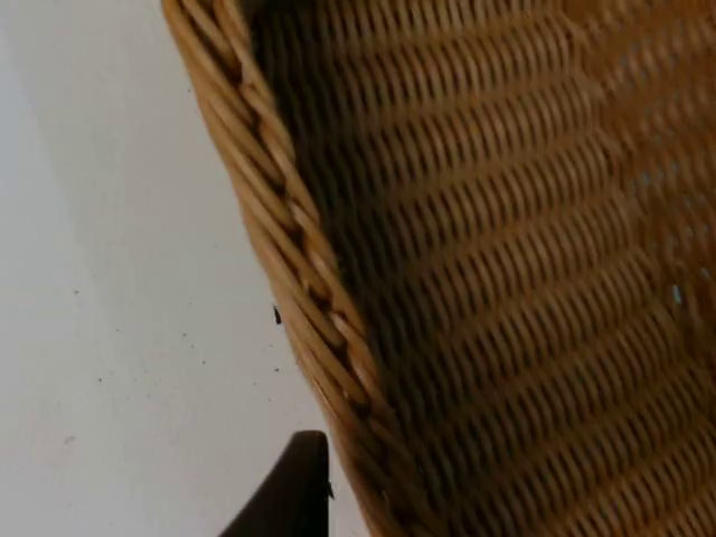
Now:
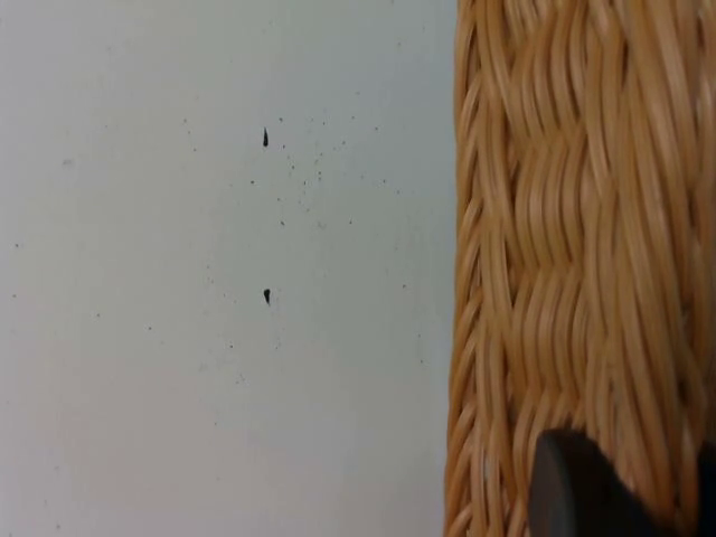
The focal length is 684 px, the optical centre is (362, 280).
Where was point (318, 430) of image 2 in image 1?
out of view
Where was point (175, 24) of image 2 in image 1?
[153, 230]
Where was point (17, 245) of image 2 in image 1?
out of view
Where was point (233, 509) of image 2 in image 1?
out of view
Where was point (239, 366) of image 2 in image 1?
out of view
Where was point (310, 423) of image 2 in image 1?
out of view
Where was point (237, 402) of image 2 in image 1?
out of view
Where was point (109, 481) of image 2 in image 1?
out of view
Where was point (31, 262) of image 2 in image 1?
out of view
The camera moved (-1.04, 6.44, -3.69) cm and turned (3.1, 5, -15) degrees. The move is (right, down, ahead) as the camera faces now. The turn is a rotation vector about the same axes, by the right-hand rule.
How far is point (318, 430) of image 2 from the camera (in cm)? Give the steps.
In image 1: out of view, so can't triangulate
Estimated depth ≈ 25.0 cm
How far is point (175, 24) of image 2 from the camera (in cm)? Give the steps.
In image 1: (153, 230)
Lens distortion: small
Without the rotation = (153, 230) rotated by (-3.1, -5, 15) degrees = (104, 204)
Shift in y = 204 − 24 = 180 px
Pixels from centre = 204 − 280 = -76 px
Depth = (focal length × move down − pixels from centre × move ahead) / shift = (684 × 6.44 − (-76) × (-3.69)) / 180 = (4404.96 − 280.44) / 180 = 4124.52 / 180 = 22.9 cm
